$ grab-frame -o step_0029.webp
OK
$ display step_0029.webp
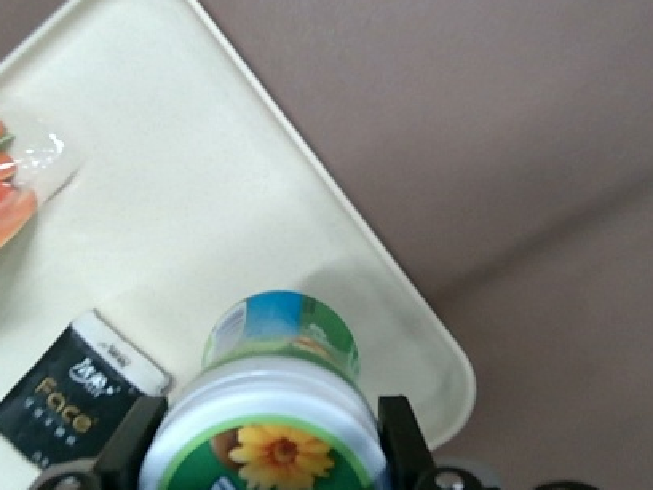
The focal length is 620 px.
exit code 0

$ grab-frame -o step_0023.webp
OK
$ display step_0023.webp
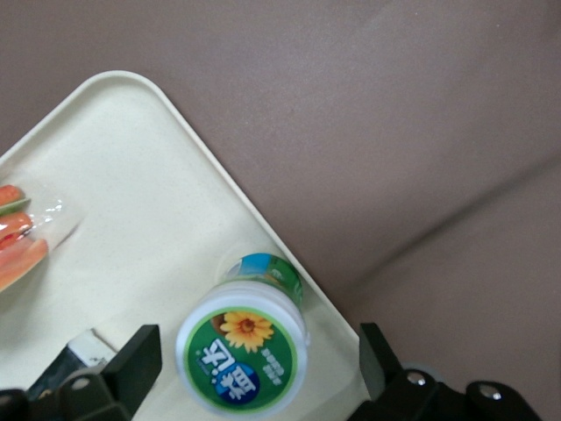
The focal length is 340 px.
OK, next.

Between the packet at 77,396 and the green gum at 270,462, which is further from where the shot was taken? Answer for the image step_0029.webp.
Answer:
packet
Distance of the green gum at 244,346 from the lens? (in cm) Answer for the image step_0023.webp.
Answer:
13.5
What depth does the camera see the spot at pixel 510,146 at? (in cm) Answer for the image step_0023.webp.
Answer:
20.2
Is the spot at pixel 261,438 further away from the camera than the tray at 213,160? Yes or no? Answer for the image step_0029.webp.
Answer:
no
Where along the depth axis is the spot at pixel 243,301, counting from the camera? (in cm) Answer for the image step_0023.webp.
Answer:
13.3
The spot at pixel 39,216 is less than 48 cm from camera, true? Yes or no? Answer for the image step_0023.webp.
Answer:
yes
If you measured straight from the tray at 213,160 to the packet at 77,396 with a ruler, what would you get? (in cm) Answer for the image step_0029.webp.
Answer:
12.9
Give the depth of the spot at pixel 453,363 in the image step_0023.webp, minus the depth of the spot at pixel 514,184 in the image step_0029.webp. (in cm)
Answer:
-6.3
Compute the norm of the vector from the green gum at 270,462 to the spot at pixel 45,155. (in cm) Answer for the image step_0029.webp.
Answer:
22.4
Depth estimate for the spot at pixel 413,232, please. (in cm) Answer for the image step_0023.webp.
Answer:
21.0
